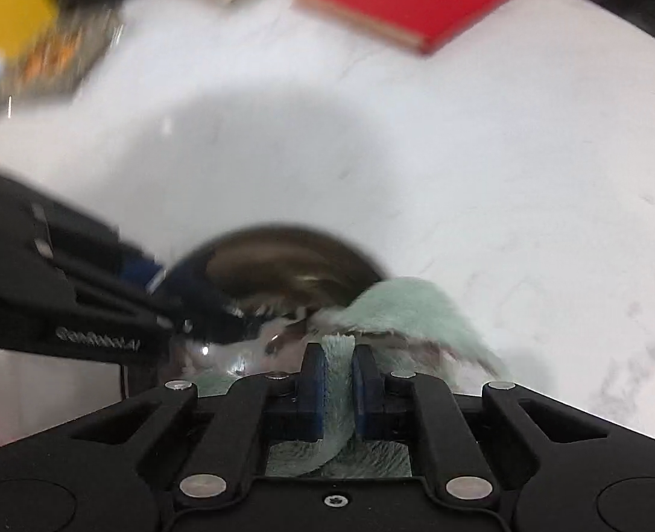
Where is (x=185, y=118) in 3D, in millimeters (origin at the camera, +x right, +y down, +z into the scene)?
(-117, -120, 346)

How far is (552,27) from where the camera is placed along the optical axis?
0.366 metres

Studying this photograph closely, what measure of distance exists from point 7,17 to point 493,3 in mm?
586

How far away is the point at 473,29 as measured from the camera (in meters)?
0.369

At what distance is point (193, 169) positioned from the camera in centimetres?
31.6

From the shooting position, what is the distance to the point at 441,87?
1.081 ft

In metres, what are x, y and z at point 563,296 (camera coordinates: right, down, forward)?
(0.136, 0.019, 0.236)

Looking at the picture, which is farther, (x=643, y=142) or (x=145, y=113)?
(x=145, y=113)

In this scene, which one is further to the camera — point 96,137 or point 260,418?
point 96,137

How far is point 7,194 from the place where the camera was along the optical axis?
0.536ft

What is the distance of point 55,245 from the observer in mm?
173

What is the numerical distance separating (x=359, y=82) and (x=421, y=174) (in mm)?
108

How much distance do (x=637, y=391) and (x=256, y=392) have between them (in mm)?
224

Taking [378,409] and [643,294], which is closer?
[378,409]

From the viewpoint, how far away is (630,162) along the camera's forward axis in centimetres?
27.6

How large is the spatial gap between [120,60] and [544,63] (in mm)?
423

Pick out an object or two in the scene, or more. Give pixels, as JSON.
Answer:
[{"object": "cloth", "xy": [405, 307]}, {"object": "bowl", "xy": [280, 265]}]

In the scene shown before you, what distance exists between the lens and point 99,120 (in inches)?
14.35
